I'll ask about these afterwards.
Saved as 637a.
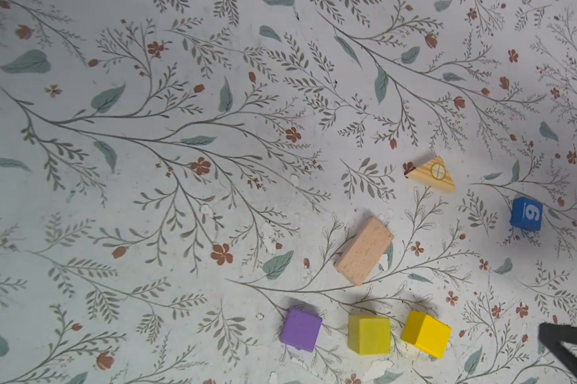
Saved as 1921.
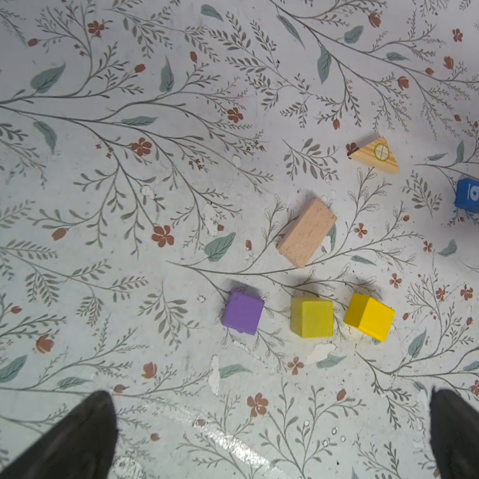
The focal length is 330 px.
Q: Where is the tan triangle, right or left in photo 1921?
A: Right
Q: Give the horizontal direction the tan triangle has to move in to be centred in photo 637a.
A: Left
